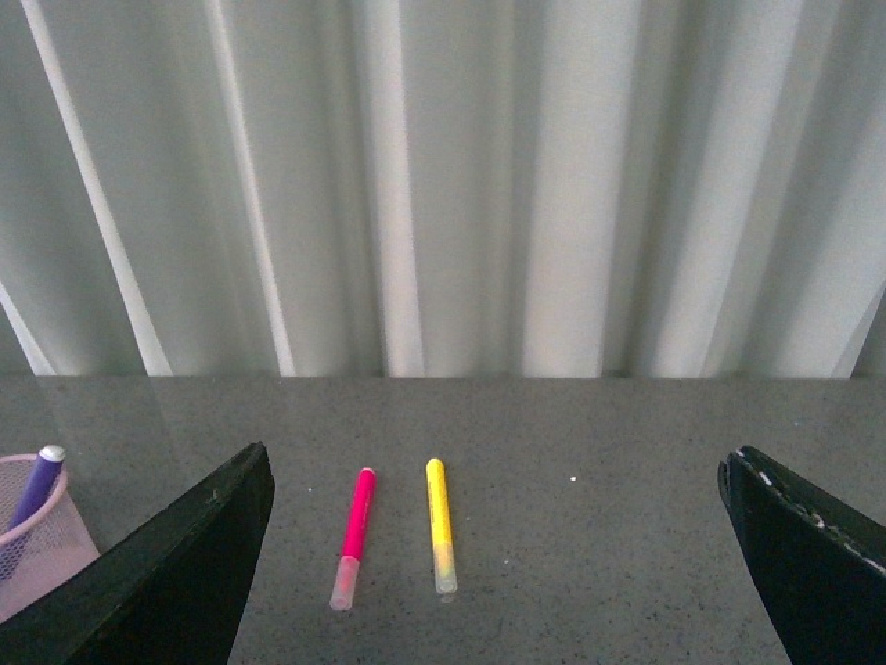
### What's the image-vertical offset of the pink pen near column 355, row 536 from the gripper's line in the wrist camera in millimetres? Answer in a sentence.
To bring the jaws onto the pink pen near column 355, row 536 vertically in the wrist view, the gripper should travel 283 mm down.

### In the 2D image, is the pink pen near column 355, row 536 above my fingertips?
No.

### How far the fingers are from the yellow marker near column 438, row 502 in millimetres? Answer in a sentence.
The yellow marker near column 438, row 502 lies roughly 383 mm from the fingertips.

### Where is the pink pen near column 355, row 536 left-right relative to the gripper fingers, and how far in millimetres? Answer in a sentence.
Laterally, the pink pen near column 355, row 536 lies away from the gripper tips by 79 mm left.

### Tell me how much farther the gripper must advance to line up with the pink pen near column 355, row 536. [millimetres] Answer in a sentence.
The fingertips would come level with the pink pen near column 355, row 536 after a forward move of 222 mm.

